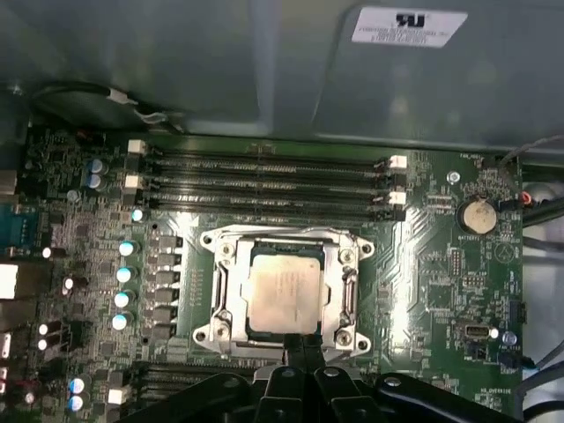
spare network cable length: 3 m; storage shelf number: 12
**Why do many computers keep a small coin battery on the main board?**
It keeps the clock running and can preserve basic settings while the computer is unplugged.

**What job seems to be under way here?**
Installing or removing a processor

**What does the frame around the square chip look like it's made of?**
It appears to be made of silvery metal.

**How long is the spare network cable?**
The spare network cable is 3 m long.

**Give me the range from the camera to the pale silver-beige square cpu seen at 285,290. (in cm)**
19.7 centimeters

**Work out which of pixel 452,35 and pixel 348,352 is closer to the camera.**
pixel 452,35

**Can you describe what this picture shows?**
A black gripper reaches over a green computer motherboard inside a grey metal case, with a processor seated in its socket, memory slots and a round coin battery in view.

